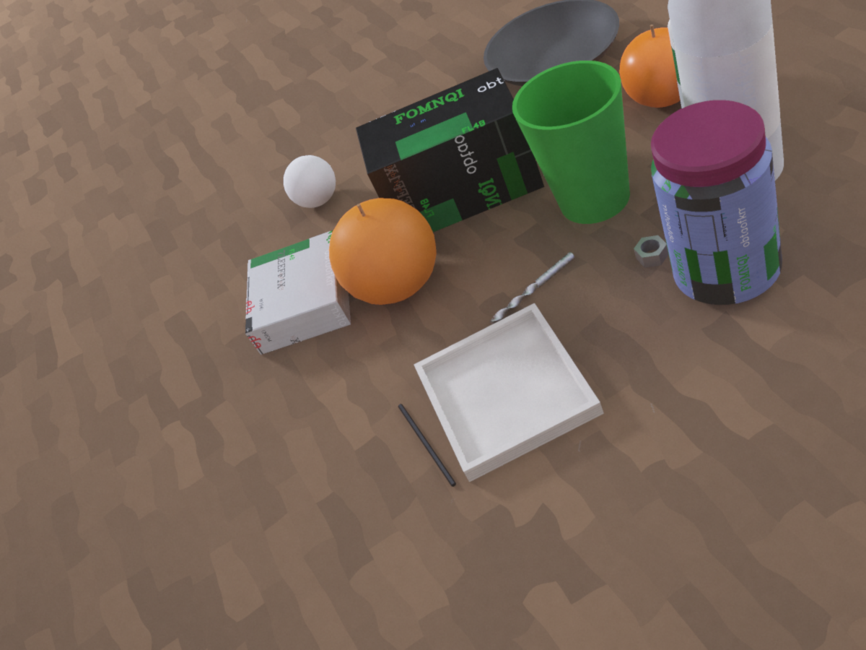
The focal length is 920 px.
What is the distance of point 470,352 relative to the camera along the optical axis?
24.54 inches

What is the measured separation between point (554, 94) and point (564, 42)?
20.4cm

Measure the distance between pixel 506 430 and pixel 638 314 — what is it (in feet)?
0.387

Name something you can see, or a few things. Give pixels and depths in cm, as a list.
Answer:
- cup (580,146): 61.1 cm

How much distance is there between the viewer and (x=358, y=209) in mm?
657

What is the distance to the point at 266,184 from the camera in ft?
2.798

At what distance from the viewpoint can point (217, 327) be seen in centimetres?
73.8

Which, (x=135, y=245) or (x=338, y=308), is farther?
(x=135, y=245)

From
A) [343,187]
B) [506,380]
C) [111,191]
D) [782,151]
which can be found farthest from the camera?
[111,191]

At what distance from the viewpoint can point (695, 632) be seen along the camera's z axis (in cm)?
45.4

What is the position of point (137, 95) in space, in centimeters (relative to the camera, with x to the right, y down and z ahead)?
(-34.5, -26.8, 107.2)

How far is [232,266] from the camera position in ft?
2.580

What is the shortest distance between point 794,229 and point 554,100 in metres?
0.188

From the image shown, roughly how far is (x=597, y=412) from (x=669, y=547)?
98 mm

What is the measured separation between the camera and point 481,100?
689 millimetres

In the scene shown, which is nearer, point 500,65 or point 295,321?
point 295,321

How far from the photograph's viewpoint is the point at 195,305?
0.767 m

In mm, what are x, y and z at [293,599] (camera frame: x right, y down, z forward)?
(-83, 163, 544)
